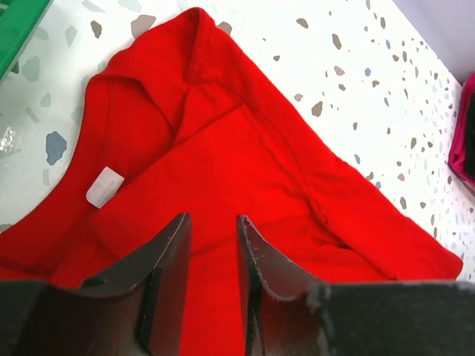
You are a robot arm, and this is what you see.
<question>If the image were mirrored left to right before planning, on which side, left or right, would the green plastic basket at (16, 4) appear?
A) left
B) right</question>
<answer>B</answer>
<question>If the image centre were the origin and the x-axis pointed right, would the green plastic basket at (16, 4)'s x value be negative or positive?
A) positive
B) negative</question>
<answer>B</answer>
